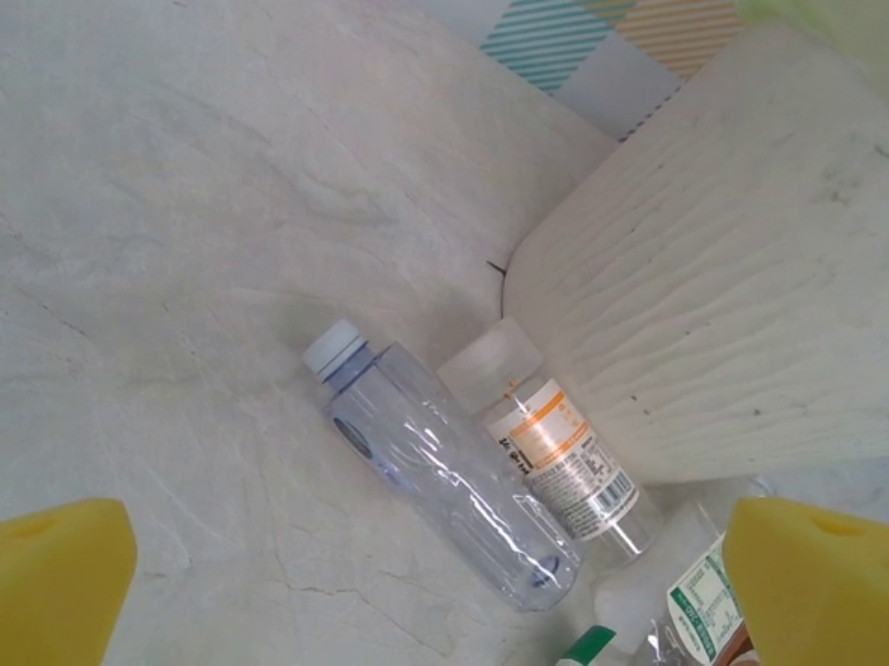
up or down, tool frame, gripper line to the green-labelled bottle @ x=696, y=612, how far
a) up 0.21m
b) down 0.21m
b
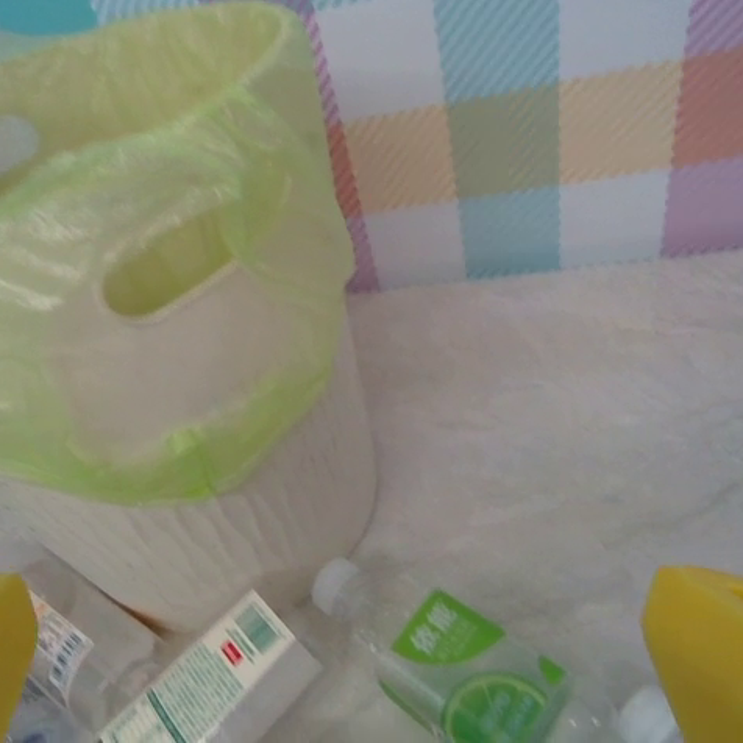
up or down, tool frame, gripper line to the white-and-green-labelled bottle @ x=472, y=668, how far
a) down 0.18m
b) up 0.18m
a
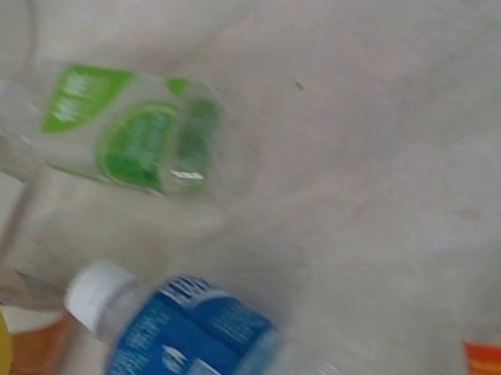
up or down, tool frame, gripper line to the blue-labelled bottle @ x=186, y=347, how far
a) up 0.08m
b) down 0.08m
b
